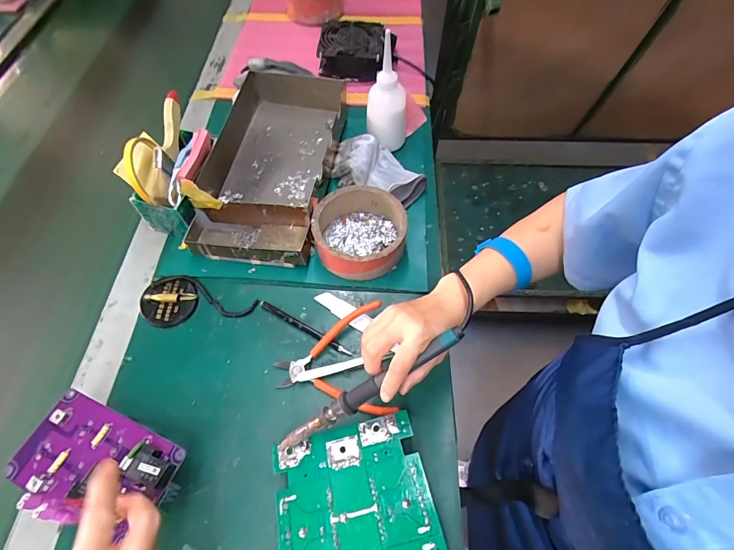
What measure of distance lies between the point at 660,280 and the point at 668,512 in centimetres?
12.6

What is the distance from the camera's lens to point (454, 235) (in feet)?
4.005

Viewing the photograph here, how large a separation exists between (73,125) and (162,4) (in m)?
0.527

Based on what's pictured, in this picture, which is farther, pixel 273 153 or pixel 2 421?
pixel 273 153

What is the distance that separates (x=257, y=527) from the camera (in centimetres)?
37.0

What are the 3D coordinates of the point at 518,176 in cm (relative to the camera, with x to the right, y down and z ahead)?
(55.5, -36.0, 136.0)

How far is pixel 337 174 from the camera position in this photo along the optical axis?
577 millimetres

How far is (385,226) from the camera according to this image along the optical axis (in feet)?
1.754

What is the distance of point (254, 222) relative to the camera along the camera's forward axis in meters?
0.512

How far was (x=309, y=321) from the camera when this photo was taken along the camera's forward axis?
47.5 cm

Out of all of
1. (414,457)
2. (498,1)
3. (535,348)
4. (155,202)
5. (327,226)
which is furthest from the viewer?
(535,348)

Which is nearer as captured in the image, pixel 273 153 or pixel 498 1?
pixel 273 153

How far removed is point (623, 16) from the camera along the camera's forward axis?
0.873 metres

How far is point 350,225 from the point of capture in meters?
0.536

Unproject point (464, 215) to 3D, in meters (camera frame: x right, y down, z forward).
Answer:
(0.332, -0.202, 1.259)

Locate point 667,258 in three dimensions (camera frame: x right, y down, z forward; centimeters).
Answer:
(18.1, -1.0, 22.4)

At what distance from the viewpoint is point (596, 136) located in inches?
49.91

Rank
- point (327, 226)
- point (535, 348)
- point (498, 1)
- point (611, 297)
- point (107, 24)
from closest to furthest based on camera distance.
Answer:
point (611, 297) → point (327, 226) → point (498, 1) → point (107, 24) → point (535, 348)

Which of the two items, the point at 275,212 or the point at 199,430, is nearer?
the point at 199,430

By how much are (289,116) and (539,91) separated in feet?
2.583

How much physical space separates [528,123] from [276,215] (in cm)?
105.6

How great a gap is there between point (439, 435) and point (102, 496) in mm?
303

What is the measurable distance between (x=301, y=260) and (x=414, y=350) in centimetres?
22.5
